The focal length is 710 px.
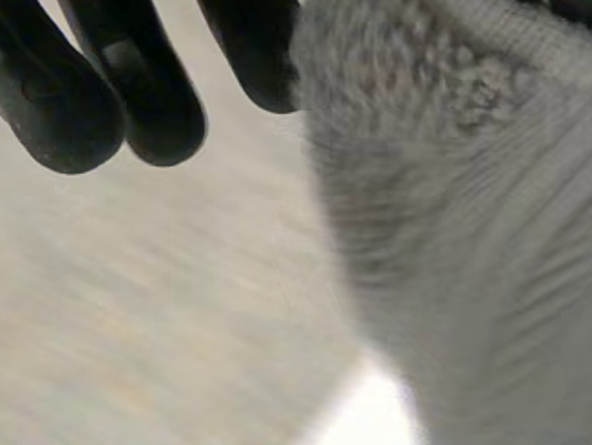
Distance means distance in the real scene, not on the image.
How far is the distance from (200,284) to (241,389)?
9.5 centimetres

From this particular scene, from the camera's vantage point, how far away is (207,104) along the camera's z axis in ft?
1.990

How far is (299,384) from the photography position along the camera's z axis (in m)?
0.617

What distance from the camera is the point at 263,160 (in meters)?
0.615

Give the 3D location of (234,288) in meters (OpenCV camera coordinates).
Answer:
(-0.053, 0.055, 0.608)

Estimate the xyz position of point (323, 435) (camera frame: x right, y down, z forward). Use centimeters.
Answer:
(2.3, 18.0, 61.9)

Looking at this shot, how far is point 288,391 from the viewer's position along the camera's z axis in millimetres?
615

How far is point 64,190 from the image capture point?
583 mm

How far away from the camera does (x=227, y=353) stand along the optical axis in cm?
60.6

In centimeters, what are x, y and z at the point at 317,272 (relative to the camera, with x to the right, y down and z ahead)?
(1.8, 4.2, 62.2)

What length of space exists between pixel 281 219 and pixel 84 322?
18.5cm

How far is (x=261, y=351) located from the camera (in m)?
0.612

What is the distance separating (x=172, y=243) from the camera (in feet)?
1.967

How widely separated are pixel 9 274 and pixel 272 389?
238 mm

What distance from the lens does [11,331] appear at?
57.4 cm
